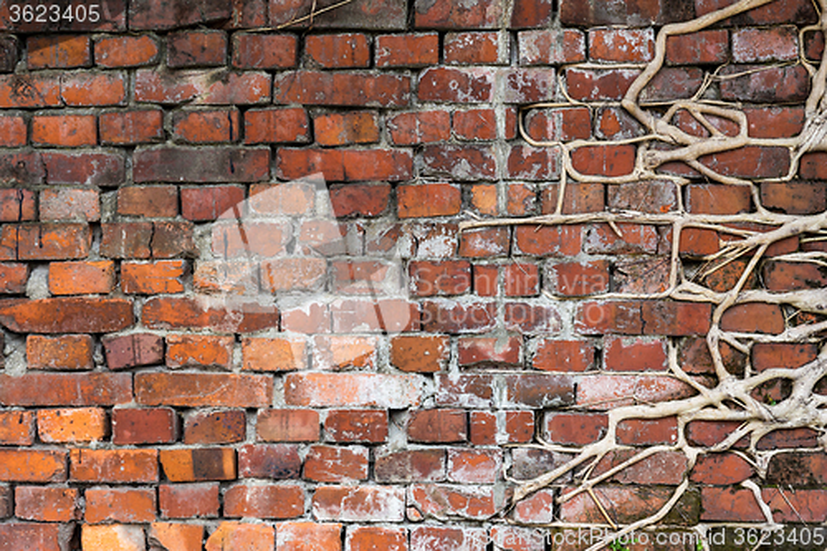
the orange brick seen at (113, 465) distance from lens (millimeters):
932
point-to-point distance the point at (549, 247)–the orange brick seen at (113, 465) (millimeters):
792
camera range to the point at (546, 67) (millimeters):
918
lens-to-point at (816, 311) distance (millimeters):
904
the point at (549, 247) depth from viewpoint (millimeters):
921
